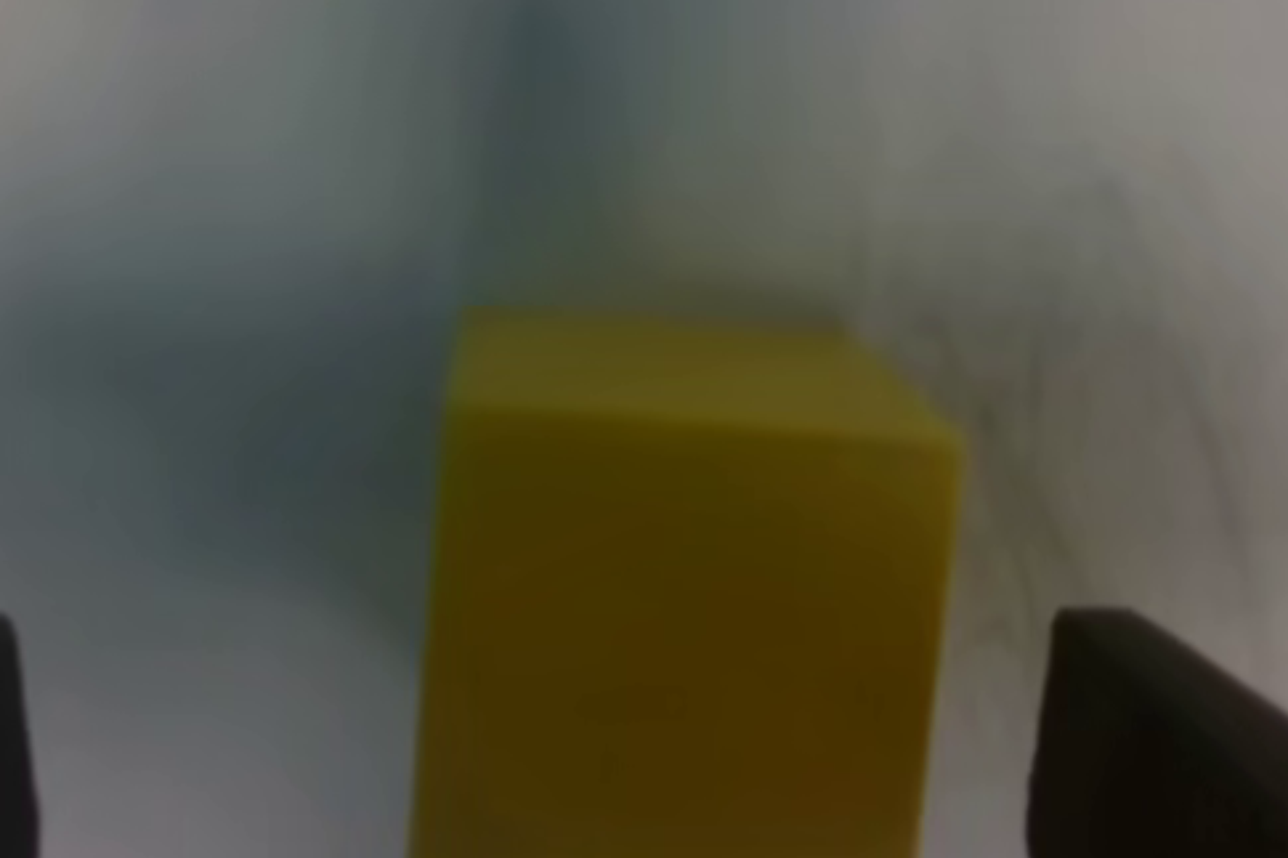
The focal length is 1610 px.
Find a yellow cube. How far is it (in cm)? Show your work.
Pixel: (697, 521)
Endpoints: (433, 596), (938, 637)
Apparent size = sqrt((938 - 433)^2 + (637 - 596)^2) = 507 px
Real size ≈ 4.0 cm
Distance from the camera = focal length * real size / apparent size = 1610 * 4.0 / 507 = 12.7 cm
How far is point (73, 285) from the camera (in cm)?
17.7
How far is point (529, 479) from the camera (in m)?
0.127
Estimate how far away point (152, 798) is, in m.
0.186
